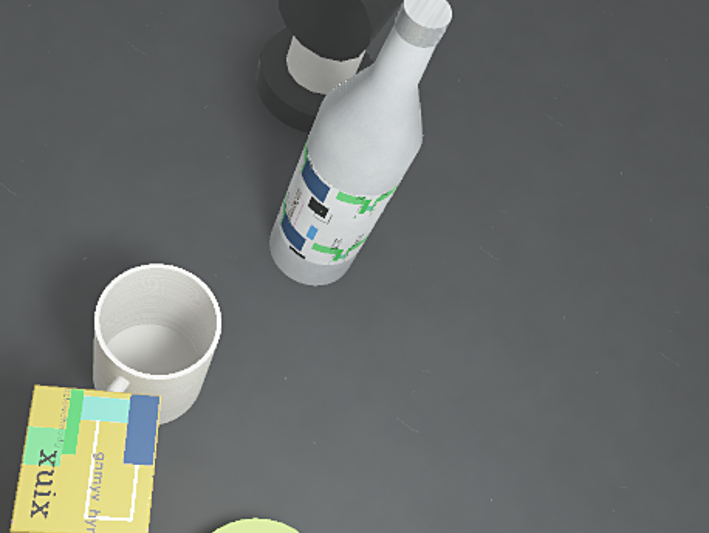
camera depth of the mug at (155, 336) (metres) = 0.686
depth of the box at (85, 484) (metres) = 0.448
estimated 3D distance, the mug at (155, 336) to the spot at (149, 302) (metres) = 0.044
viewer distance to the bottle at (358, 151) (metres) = 0.584
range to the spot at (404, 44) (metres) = 0.521
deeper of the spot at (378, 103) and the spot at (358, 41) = spot at (358, 41)
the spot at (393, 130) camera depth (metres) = 0.575
